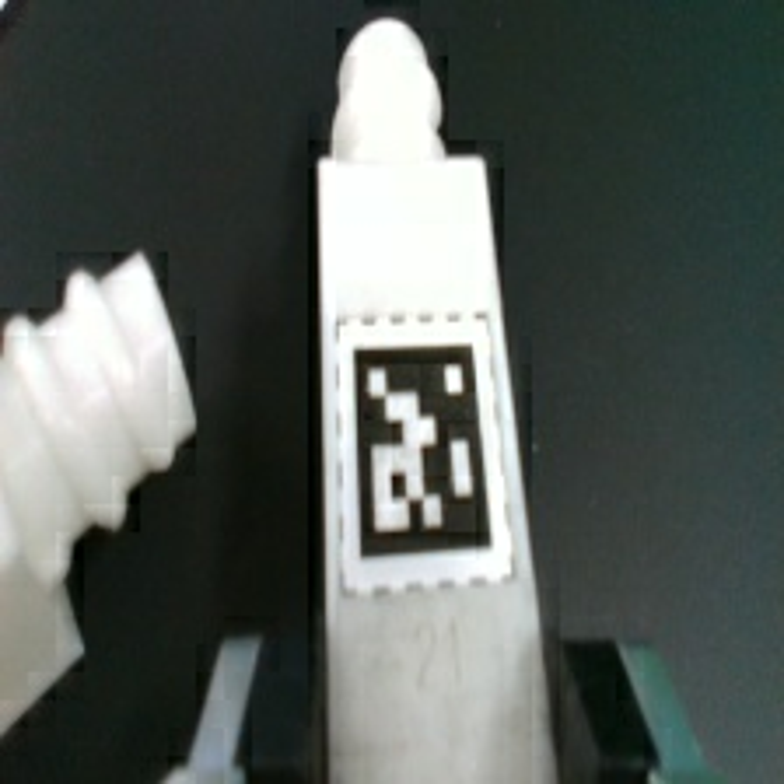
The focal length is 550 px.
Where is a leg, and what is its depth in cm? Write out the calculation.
Pixel: (421, 246)
Opposite edges: (323, 403), (509, 399)
Size in the image = √((509 - 323)² + (403 - 399)²) = 186 px
Actual size ≈ 2.7 cm
Distance = focal length · actual size / size in the image = 550 · 2.7 / 186 = 8.0 cm
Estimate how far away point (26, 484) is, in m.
0.079
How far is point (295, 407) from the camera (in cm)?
11.5
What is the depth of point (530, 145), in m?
0.151
